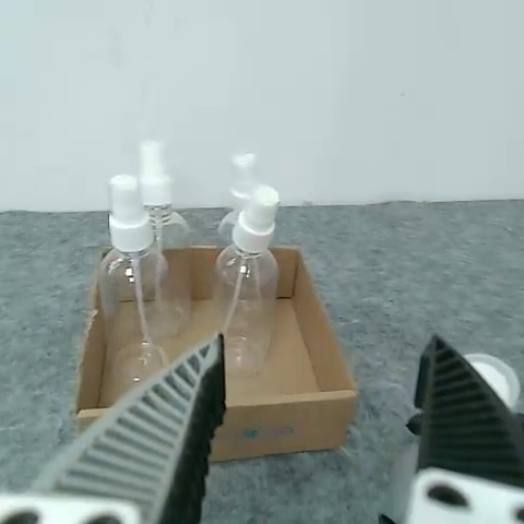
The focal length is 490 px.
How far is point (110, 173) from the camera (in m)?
0.498
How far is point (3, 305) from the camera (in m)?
0.389
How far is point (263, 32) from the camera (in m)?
0.457
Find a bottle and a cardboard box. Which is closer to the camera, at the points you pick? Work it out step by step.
Bottle: pixel (246, 266), depth ~ 30.8 cm
Cardboard box: pixel (296, 406), depth ~ 28.0 cm
Comparison: 28.0 < 30.8
Closer to the camera: cardboard box
